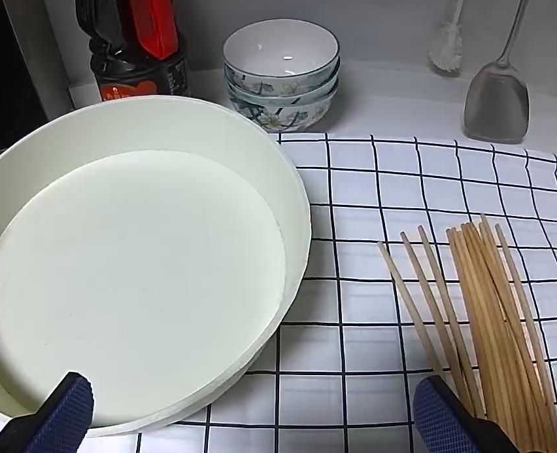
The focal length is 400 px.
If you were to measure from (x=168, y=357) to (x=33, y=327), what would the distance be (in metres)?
0.113

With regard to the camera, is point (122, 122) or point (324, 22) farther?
point (324, 22)

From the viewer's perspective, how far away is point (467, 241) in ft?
1.132

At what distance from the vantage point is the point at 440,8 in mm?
402

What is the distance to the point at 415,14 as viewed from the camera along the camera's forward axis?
0.413 m

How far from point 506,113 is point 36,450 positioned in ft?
1.644

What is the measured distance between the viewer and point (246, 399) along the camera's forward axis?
10.08 inches

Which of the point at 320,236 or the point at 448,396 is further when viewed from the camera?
the point at 320,236

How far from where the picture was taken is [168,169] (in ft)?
1.178

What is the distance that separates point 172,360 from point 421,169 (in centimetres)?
29.6

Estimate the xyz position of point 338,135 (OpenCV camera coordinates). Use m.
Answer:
(0.062, -0.094, 0.404)

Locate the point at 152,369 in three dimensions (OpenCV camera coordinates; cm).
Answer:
(-8.3, 9.4, 24.4)

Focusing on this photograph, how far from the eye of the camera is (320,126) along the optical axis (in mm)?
447

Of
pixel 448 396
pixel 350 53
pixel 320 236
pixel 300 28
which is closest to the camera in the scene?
pixel 448 396

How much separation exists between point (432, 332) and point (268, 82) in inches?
10.05

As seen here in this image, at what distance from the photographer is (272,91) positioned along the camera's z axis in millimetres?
360

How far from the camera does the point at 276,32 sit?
39.9 cm

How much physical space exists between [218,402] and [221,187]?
0.179 m

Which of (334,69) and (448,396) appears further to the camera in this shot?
(334,69)

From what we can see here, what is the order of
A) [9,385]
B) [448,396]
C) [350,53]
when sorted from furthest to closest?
[350,53] → [9,385] → [448,396]

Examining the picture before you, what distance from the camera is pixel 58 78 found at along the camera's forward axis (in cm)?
41.5

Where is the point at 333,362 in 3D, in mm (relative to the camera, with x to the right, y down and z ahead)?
(40, 98, 276)

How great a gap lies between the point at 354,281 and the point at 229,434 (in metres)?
0.154
